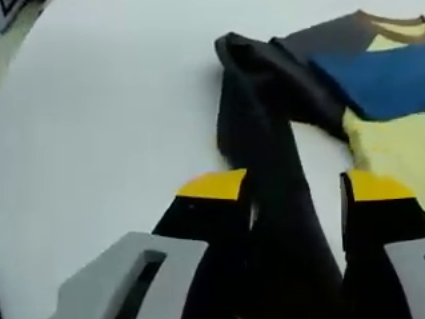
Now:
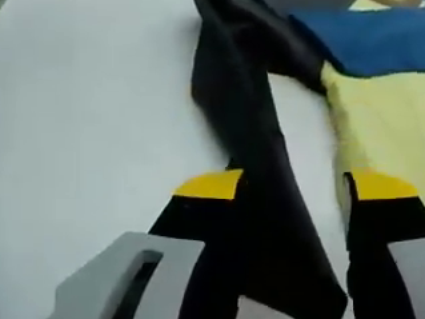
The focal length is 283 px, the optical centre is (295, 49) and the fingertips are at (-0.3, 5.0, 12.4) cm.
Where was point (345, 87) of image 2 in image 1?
[366, 132]
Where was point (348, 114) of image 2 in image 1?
[369, 160]
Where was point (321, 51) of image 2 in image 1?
[342, 97]
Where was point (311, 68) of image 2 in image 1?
[332, 115]
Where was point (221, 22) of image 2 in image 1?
[243, 73]
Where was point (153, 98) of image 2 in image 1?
[178, 147]
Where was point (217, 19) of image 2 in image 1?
[239, 70]
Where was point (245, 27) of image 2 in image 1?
[266, 78]
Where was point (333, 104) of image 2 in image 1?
[355, 151]
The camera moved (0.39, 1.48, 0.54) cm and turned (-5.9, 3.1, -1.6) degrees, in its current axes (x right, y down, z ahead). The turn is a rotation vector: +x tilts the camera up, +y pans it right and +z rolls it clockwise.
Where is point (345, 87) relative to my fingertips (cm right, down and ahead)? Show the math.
Match in image 1: (366, 132)
Lens distortion: too large to triangulate
Estimated depth ≈ 20.1 cm
Right of the camera ≈ 3.7 cm
Down from the camera ≈ 2.8 cm
From the fingertips = (right, down, depth) − fingertips = (3.7, 2.8, 20.1) − (-0.3, 5.0, 12.4) = (4.0, -2.2, 7.7) cm
Between the fingers? no
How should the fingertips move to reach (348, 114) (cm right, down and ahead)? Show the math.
Match in image 1: (369, 160)
Lens distortion: too large to triangulate
Estimated depth ≈ 18.2 cm
Right of the camera ≈ 3.5 cm
Down from the camera ≈ 4.3 cm
From the fingertips = (right, down, depth) − fingertips = (3.5, 4.3, 18.2) − (-0.3, 5.0, 12.4) = (3.8, -0.7, 5.8) cm
Between the fingers? no
